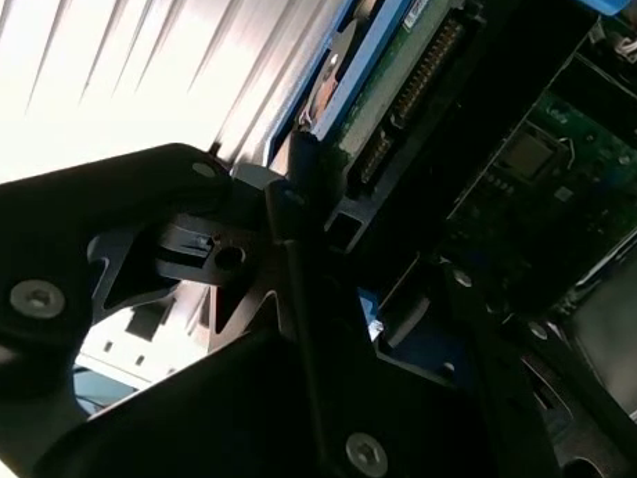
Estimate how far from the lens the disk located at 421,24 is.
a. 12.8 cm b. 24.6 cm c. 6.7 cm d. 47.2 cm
a
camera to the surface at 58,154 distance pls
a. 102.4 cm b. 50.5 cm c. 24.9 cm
b
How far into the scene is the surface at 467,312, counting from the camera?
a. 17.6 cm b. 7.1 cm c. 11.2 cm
c
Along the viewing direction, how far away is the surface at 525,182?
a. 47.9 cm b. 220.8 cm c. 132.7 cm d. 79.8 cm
a
